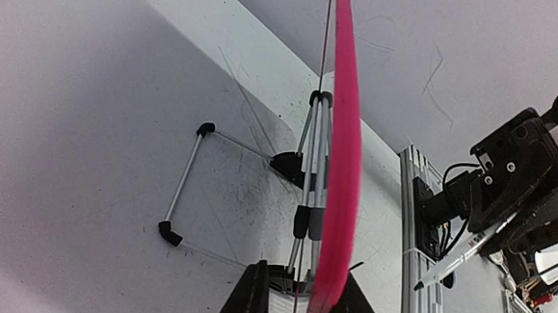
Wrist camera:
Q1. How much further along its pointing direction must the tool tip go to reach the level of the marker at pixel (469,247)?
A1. About 4.1 centimeters.

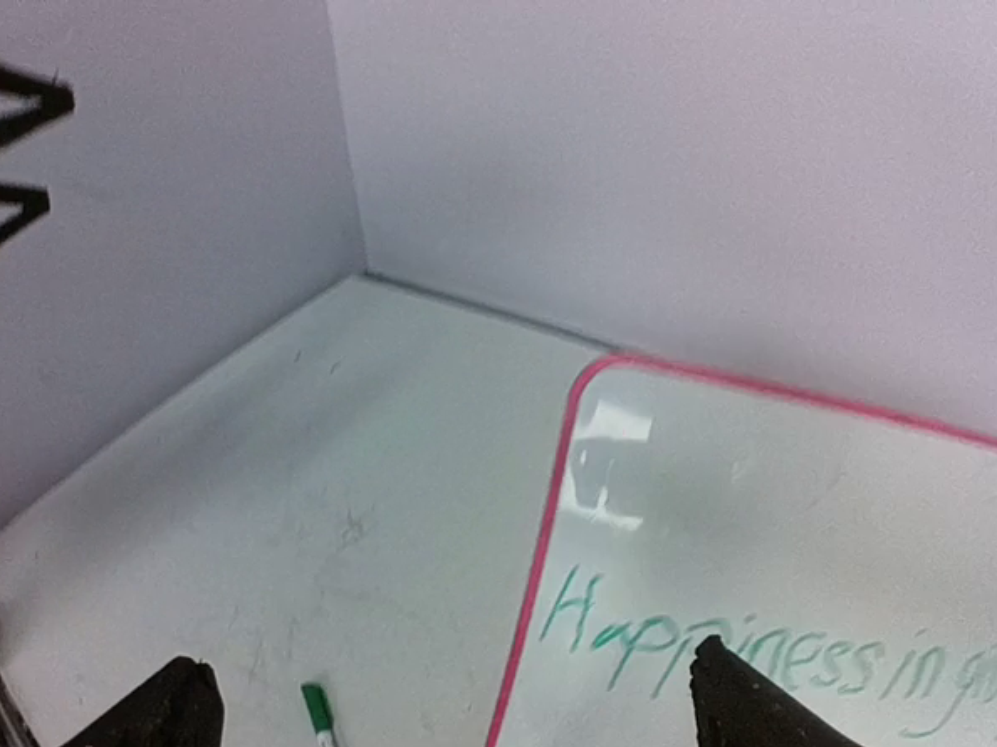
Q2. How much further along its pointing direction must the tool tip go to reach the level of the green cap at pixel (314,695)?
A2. About 18.3 centimeters.

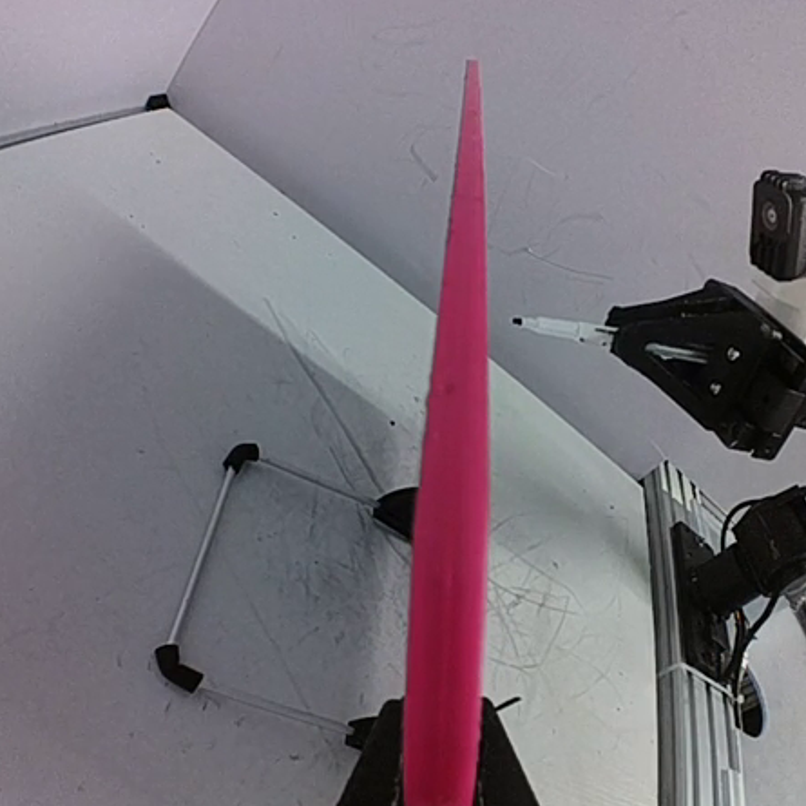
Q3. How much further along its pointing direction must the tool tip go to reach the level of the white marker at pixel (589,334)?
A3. About 23.5 centimeters.

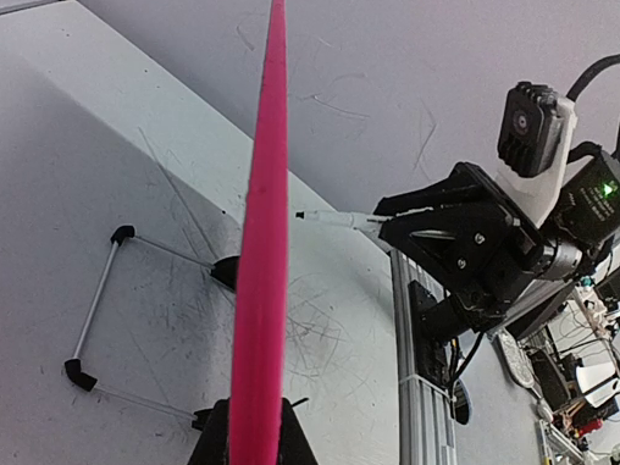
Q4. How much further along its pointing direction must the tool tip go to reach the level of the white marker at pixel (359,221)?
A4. About 14.9 centimeters.

